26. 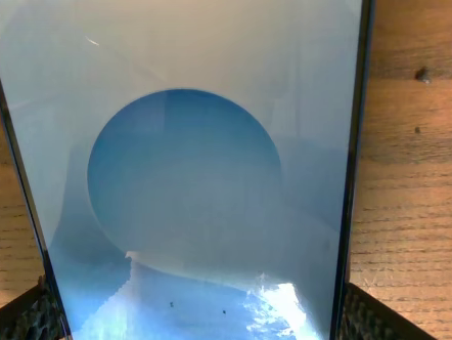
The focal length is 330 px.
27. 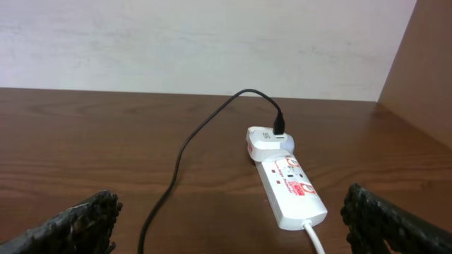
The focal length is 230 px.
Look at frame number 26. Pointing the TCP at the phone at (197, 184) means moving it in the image up.
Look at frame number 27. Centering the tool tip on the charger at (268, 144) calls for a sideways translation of 2.6 inches to the right.
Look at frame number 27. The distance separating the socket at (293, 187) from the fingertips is 9.5 inches.
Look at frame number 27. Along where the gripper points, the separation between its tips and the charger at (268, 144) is 9.1 inches.
